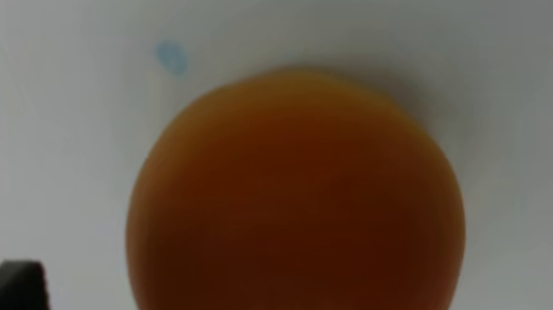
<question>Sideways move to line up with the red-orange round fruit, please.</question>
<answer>left: 0.7 cm</answer>
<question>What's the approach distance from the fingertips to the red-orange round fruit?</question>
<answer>0.9 cm</answer>
